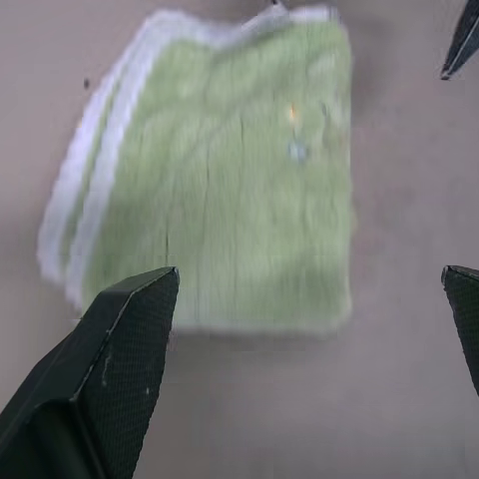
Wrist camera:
Prompt: the towel at [206, 167] how wide
1) 31 millimetres
2) 88 millimetres
3) 147 millimetres
4) 52 millimetres
Response: 3

Prompt: What's the distance from my viewpoint to the towel at [206, 167]?
1) 196 millimetres
2) 62 millimetres
3) 110 millimetres
4) 349 millimetres
Response: 1

